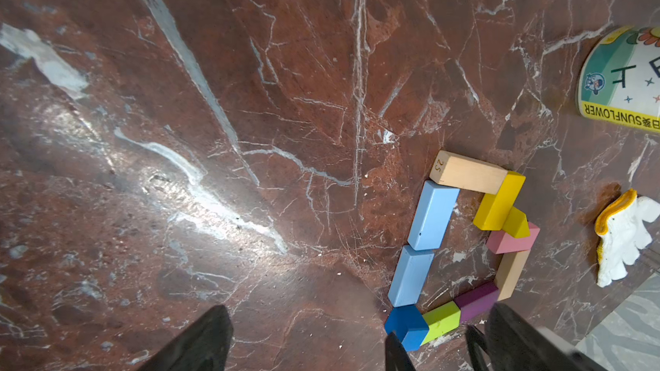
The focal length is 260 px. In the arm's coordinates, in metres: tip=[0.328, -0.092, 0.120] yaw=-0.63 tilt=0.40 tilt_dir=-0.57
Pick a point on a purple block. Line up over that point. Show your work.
Purple block: at (474, 303)
Going straight down, the gripper lands at: (300, 182)
Offset right in the picture ≈ 0.191 m
Offset up in the picture ≈ -0.186 m
Picture right, in the arm's axes = (cos(yaw), sin(yaw)) = (cos(-0.63), sin(-0.63)) = (0.808, -0.589)
Picture up, in the arm's axes = (-sin(yaw), cos(yaw)) = (0.589, 0.808)
Move = offset right × picture right + offset up × picture up = 0.191 × (0.808, -0.589) + (-0.186) × (0.589, 0.808) = (0.045, -0.263) m
New position = tip + move = (0.328, -0.092) + (0.045, -0.263) = (0.373, -0.355) m
Distance to move = √(0.045² + (-0.263)²) = 0.267 m
Already lined up (within 0.02 m)? 0.267 ≥ 0.02, so no
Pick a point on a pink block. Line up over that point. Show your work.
Pink block: at (502, 243)
Going straight down, the gripper lands at: (300, 182)
Offset right in the picture ≈ 0.210 m
Offset up in the picture ≈ -0.104 m
Picture right, in the arm's axes = (cos(yaw), sin(yaw)) = (cos(-0.63), sin(-0.63)) = (0.808, -0.589)
Picture up, in the arm's axes = (-sin(yaw), cos(yaw)) = (0.589, 0.808)
Move = offset right × picture right + offset up × picture up = 0.210 × (0.808, -0.589) + (-0.104) × (0.589, 0.808) = (0.108, -0.208) m
New position = tip + move = (0.328, -0.092) + (0.108, -0.208) = (0.436, -0.300) m
Distance to move = √(0.108² + (-0.208)²) = 0.234 m
Already lined up (within 0.02 m)? 0.234 ≥ 0.02, so no
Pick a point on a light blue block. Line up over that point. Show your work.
Light blue block: at (438, 197)
Going straight down, the gripper lands at: (300, 182)
Offset right in the picture ≈ 0.113 m
Offset up in the picture ≈ -0.028 m
Picture right, in the arm's axes = (cos(yaw), sin(yaw)) = (cos(-0.63), sin(-0.63)) = (0.808, -0.589)
Picture up, in the arm's axes = (-sin(yaw), cos(yaw)) = (0.589, 0.808)
Move = offset right × picture right + offset up × picture up = 0.113 × (0.808, -0.589) + (-0.028) × (0.589, 0.808) = (0.075, -0.089) m
New position = tip + move = (0.328, -0.092) + (0.075, -0.089) = (0.403, -0.181) m
Distance to move = √(0.075² + (-0.089)²) = 0.116 m
Already lined up (within 0.02 m)? 0.116 ≥ 0.02, so no
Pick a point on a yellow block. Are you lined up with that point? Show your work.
Yellow block: at (497, 203)
Going straight down, the gripper lands at: (300, 182)
Offset right in the picture ≈ 0.187 m
Offset up in the picture ≈ -0.052 m
Picture right, in the arm's axes = (cos(yaw), sin(yaw)) = (cos(-0.63), sin(-0.63)) = (0.808, -0.589)
Picture up, in the arm's axes = (-sin(yaw), cos(yaw)) = (0.589, 0.808)
Move = offset right × picture right + offset up × picture up = 0.187 × (0.808, -0.589) + (-0.052) × (0.589, 0.808) = (0.120, -0.152) m
New position = tip + move = (0.328, -0.092) + (0.120, -0.152) = (0.448, -0.244) m
Distance to move = √(0.120² + (-0.152)²) = 0.194 m
Lined up (within 0.02 m)? 0.194 ≥ 0.02, so no
